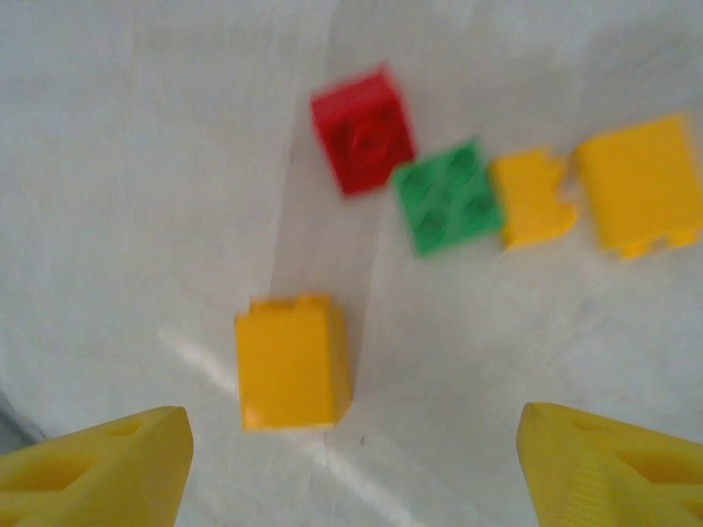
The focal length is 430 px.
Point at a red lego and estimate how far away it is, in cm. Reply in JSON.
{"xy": [359, 120], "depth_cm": 14.7}
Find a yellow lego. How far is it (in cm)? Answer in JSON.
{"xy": [640, 176], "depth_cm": 13.9}
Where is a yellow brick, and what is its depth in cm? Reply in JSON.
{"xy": [528, 178], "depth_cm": 14.6}
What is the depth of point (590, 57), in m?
0.160
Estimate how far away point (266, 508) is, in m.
0.166
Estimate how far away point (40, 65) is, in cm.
20.4
